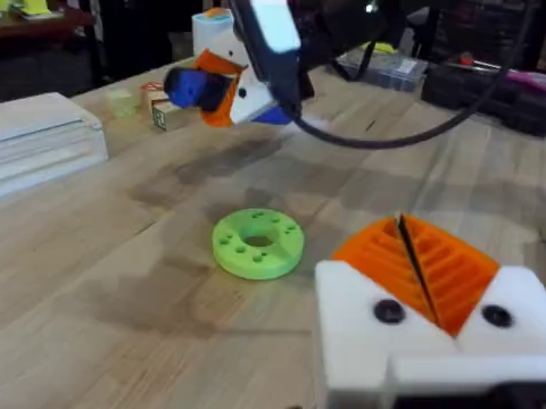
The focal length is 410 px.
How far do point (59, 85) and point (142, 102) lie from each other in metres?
2.619

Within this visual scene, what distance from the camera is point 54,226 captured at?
42.6 cm

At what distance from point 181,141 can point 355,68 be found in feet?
1.384

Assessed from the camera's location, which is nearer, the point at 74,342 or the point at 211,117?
the point at 74,342

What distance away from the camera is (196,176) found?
51.5 cm

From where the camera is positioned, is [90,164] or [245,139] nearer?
[90,164]

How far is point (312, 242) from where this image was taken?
0.430 m

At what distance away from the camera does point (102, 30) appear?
8.546 feet

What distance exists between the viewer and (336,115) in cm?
69.5

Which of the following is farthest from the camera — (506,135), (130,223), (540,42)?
(540,42)

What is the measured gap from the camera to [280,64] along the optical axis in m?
0.260

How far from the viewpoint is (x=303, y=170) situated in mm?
542

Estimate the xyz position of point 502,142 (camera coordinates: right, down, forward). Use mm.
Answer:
(375, -101, 655)

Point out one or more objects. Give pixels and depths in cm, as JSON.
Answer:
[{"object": "screwdriver", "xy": [195, 84], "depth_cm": 41.8}]

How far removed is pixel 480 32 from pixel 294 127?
4.228ft

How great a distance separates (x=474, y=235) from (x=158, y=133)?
436 millimetres

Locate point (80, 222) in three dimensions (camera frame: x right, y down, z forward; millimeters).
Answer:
(-195, 18, 433)

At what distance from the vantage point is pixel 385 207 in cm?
48.7
